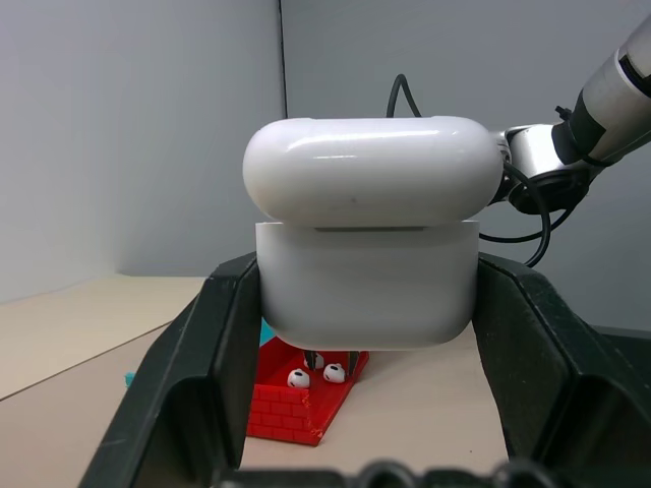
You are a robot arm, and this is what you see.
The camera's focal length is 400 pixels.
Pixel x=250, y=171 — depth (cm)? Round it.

8 cm

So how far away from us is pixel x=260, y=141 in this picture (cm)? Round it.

7 cm

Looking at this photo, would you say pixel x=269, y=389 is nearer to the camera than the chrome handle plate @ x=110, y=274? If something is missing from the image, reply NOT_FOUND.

NOT_FOUND

